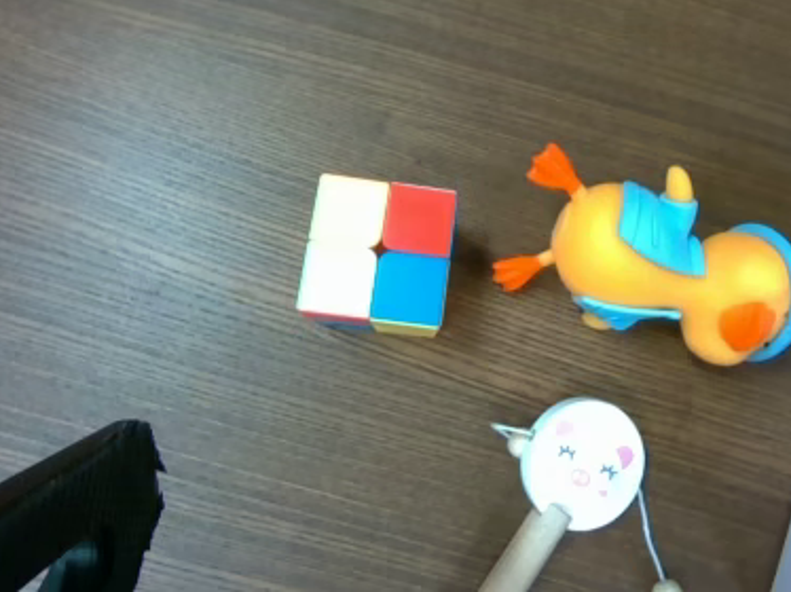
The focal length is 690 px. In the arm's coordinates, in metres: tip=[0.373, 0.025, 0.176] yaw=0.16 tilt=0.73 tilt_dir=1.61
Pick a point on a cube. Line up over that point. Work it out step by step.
Cube: at (411, 273)
Spot straight below the gripper: (435, 419)
Gap right in the image ≈ -0.011 m
Gap up in the image ≈ 0.049 m
Image right, in the arm's axes = (cos(yaw), sin(yaw)) = (cos(0.16), sin(0.16)) = (0.987, 0.159)
Image up, in the arm's axes = (-sin(yaw), cos(yaw)) = (-0.159, 0.987)
Move = gap right * image right + gap up * image up = -0.011 * (0.987, 0.159) + 0.049 * (-0.159, 0.987) = (-0.019, 0.047) m
Goal = tip + move = (0.373, 0.025) + (-0.019, 0.047) = (0.354, 0.072) m
Length of the move = sqrt((-0.019)^2 + 0.047^2) = 0.051 m
Lined up before the move (within 0.02 m)? 0.051 >= 0.02, so no
